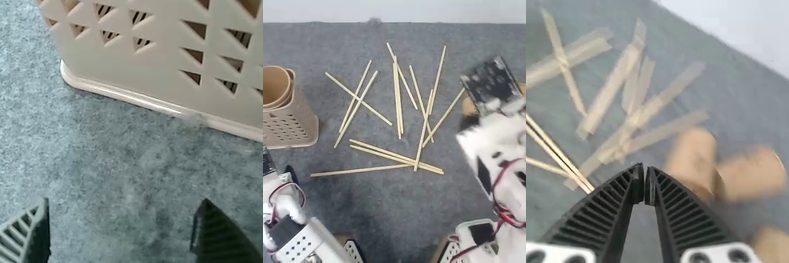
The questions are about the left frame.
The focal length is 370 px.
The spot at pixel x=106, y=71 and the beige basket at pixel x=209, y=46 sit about 6.2 cm from each other.
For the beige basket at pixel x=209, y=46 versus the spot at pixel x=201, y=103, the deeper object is the spot at pixel x=201, y=103.
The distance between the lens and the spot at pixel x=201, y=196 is 17.9 cm.
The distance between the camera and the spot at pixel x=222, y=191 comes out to 17.9 cm.
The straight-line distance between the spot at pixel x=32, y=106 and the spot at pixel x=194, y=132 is 9.5 cm.
